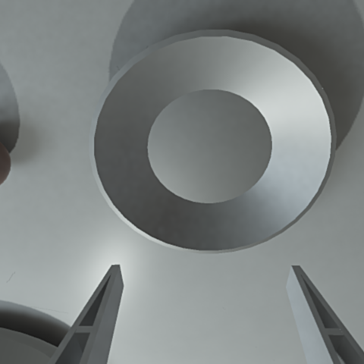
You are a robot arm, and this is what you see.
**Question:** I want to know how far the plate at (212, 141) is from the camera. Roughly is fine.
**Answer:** I'd estimate 19 centimeters.

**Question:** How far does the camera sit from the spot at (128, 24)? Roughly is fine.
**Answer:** Somewhere near 16 centimeters.

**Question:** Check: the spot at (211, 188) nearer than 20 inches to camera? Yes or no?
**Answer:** yes

